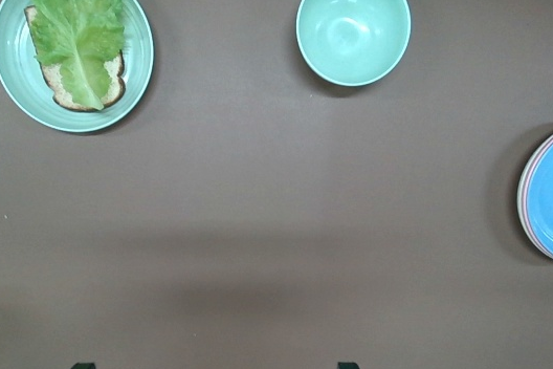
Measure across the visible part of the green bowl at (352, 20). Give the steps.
Real size ≈ 13.3 cm
Edge pixels: (296, 25), (410, 25)
Apparent size = 410 - 296 = 114 px
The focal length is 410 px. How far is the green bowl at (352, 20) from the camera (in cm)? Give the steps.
Distance from the camera = focal length * real size / apparent size = 410 * 13.3 / 114 = 47.8 cm
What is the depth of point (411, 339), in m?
0.588
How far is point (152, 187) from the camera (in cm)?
55.1
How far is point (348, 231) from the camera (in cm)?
56.2
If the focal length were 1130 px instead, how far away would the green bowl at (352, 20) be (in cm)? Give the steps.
Distance from the camera = focal length * real size / apparent size = 1130 * 13.3 / 114 = 131.8 cm
